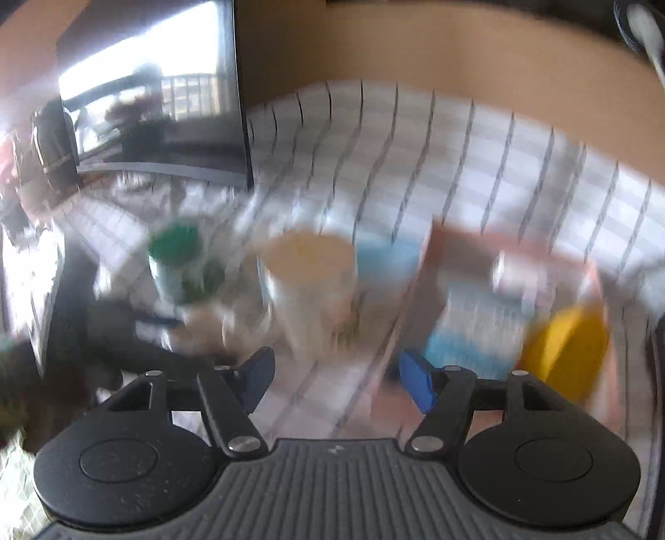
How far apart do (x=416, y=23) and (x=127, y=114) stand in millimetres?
468

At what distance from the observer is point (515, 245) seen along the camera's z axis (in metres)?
0.278

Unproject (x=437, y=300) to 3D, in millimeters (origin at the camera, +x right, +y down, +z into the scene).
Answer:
(81, 16, 238)

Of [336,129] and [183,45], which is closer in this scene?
[183,45]

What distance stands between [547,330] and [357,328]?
16.0 cm

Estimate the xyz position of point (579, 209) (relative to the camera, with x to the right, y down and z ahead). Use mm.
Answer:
(273, -79, 261)

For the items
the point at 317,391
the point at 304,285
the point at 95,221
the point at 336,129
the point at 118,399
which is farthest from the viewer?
the point at 95,221

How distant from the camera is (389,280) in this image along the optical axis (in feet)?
1.080

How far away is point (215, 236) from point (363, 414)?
31.8 centimetres

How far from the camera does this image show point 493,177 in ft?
0.976

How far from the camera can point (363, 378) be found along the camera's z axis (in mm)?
255

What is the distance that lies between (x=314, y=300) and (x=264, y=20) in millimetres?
407

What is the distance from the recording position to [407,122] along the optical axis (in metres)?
0.330

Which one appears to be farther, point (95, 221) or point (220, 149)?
point (95, 221)

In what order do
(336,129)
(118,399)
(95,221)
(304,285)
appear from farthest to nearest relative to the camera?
(95,221) > (336,129) > (304,285) > (118,399)

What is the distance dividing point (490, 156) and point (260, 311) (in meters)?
0.298

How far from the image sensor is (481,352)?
0.192 metres

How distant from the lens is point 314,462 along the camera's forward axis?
52 mm

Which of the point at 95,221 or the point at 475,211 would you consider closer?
the point at 475,211

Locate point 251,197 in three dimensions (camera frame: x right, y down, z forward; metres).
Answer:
(-0.120, -0.120, 0.428)

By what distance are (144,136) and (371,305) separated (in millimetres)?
444

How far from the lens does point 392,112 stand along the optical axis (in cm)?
33.4

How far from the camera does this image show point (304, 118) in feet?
1.305
